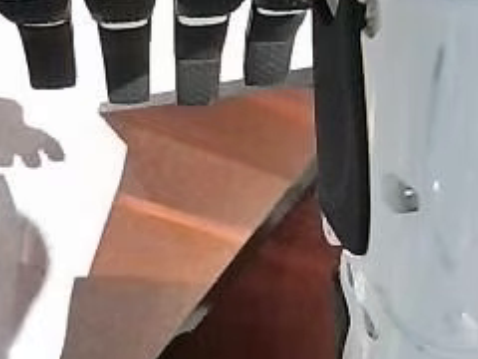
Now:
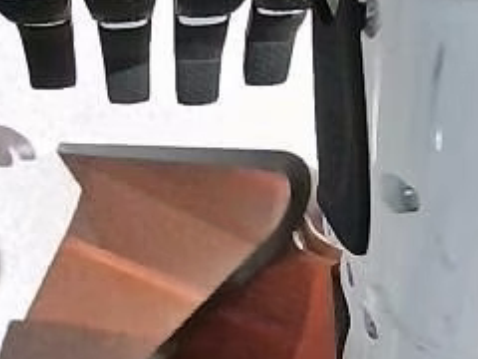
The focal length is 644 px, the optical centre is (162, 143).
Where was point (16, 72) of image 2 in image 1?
hidden
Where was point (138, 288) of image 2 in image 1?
[194, 236]
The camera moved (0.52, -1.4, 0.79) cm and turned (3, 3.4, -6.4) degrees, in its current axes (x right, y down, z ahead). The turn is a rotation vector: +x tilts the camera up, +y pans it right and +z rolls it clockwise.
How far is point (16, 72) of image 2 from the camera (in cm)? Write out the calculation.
Match in image 1: hidden, so can't triangulate
Depth by eye ≈ 57.7 cm
